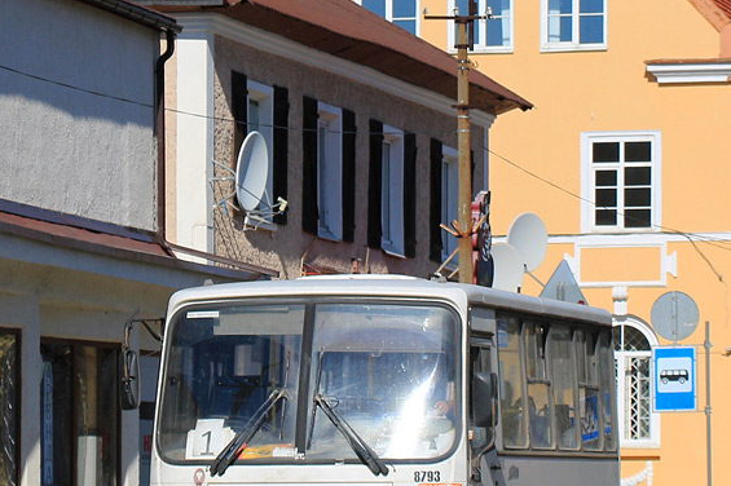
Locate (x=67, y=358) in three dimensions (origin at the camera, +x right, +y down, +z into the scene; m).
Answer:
(-3.28, 1.28, 26.02)

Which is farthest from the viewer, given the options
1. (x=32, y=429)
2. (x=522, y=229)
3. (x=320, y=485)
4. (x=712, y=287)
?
(x=712, y=287)

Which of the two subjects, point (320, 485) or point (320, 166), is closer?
point (320, 485)

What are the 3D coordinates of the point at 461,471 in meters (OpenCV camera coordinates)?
(0.69, 1.64, 16.94)

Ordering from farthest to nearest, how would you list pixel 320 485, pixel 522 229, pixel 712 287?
pixel 712 287 > pixel 522 229 > pixel 320 485

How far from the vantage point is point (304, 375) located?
17.2 meters

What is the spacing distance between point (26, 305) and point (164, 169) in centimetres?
429

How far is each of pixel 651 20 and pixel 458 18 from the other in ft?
72.9

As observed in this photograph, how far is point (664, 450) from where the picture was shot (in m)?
47.9

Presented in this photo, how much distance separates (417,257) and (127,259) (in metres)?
11.9

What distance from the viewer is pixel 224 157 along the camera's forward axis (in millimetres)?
29288

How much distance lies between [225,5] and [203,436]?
1219cm

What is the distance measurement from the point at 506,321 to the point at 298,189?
13.5 m

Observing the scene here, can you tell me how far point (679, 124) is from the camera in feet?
160

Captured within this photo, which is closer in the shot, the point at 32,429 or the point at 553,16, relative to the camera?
the point at 32,429

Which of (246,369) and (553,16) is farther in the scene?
(553,16)

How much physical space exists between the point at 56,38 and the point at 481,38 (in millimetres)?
24604

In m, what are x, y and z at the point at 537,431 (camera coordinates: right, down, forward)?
(1.39, 1.52, 19.08)

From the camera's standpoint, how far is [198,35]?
95.0 ft

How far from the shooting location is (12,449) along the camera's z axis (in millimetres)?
24442

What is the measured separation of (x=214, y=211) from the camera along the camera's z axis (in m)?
29.0

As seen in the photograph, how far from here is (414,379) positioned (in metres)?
17.2

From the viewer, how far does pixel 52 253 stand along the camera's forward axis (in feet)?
77.8
